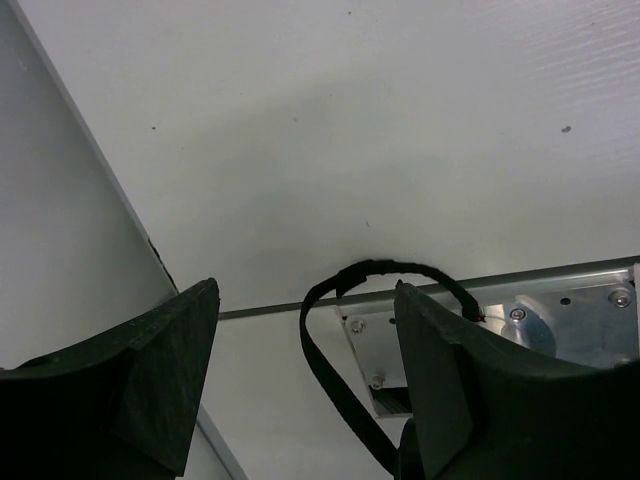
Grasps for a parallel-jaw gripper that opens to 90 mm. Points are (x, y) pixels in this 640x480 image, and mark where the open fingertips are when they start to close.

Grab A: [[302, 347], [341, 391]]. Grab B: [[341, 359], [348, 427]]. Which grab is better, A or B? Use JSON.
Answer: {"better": "B", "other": "slips"}

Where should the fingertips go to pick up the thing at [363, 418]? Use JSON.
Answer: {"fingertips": [[328, 348], [329, 407]]}

